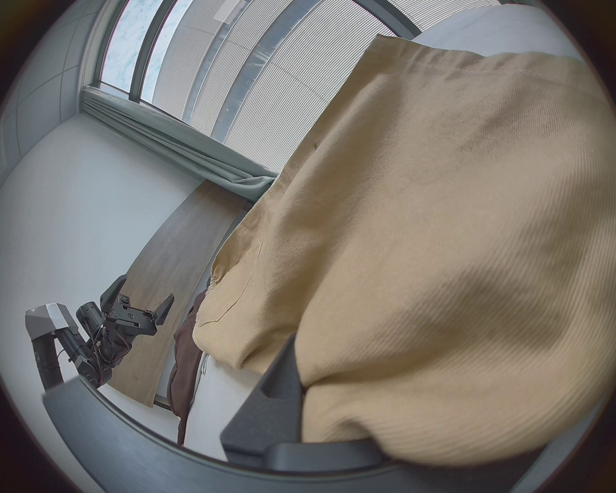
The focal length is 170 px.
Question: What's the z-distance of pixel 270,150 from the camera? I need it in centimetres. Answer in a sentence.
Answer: The z-distance from the camera to pixel 270,150 is 106.3 cm.

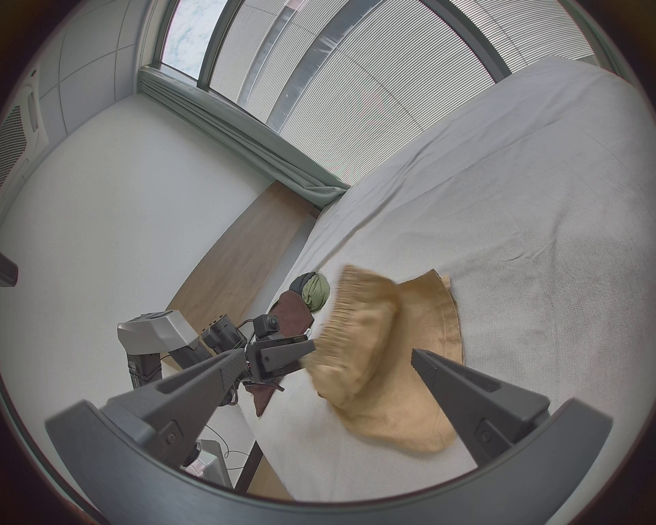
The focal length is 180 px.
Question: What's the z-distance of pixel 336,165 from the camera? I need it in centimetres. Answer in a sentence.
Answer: The z-distance from the camera to pixel 336,165 is 121.8 cm.

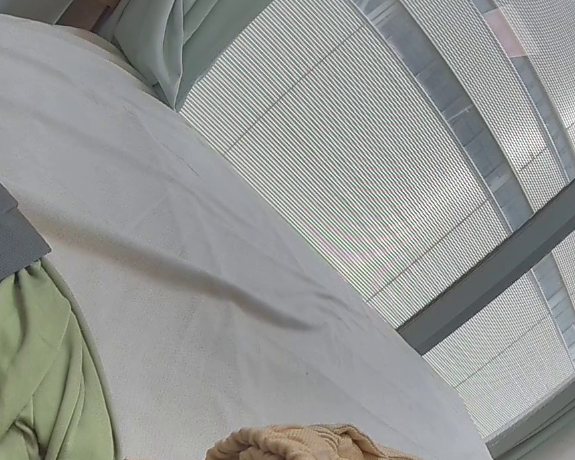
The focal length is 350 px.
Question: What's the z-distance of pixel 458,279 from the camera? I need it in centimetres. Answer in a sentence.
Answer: The z-distance from the camera to pixel 458,279 is 136.8 cm.

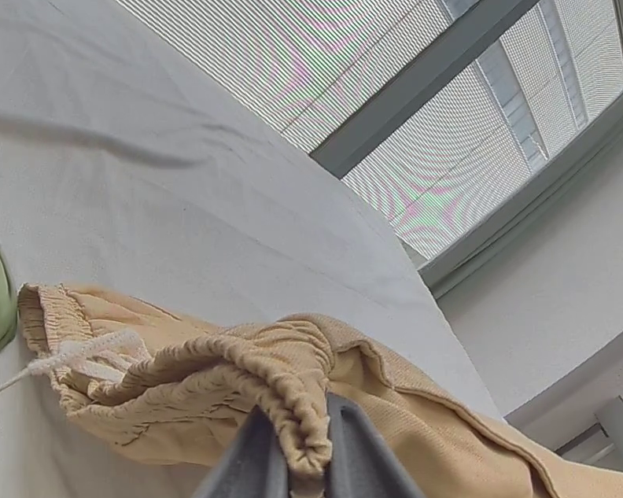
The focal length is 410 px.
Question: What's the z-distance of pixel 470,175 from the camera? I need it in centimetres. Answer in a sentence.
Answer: The z-distance from the camera to pixel 470,175 is 189.4 cm.

